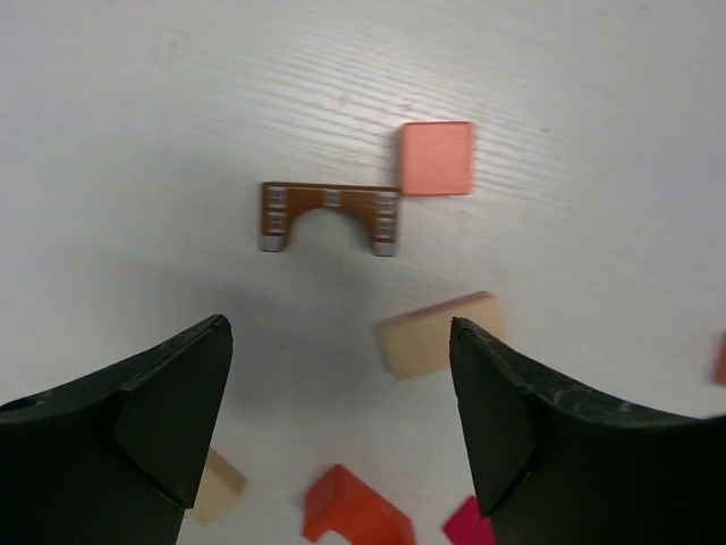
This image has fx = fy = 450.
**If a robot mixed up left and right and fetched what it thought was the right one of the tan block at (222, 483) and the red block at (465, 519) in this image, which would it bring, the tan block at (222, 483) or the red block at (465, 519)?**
the tan block

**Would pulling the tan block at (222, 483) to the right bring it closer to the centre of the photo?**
yes

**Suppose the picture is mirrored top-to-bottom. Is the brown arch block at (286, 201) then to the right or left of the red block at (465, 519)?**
left

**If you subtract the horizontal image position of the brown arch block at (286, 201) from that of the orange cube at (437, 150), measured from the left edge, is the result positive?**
yes

